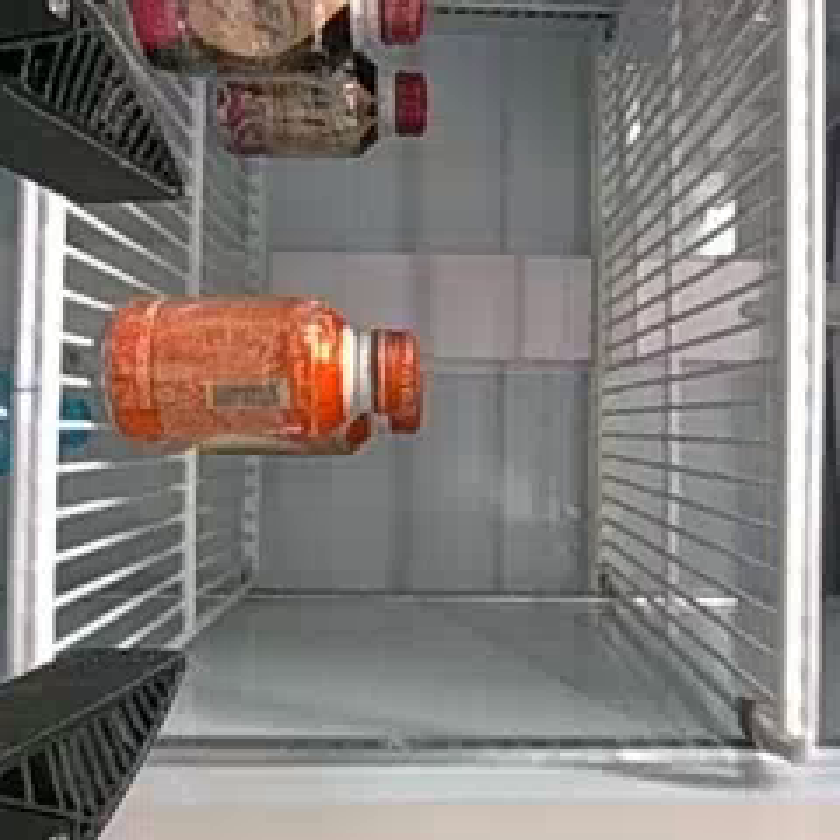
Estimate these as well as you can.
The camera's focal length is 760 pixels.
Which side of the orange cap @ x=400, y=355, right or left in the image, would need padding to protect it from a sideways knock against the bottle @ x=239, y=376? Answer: left
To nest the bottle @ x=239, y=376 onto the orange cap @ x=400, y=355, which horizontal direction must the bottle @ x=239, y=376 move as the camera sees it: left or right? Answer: right
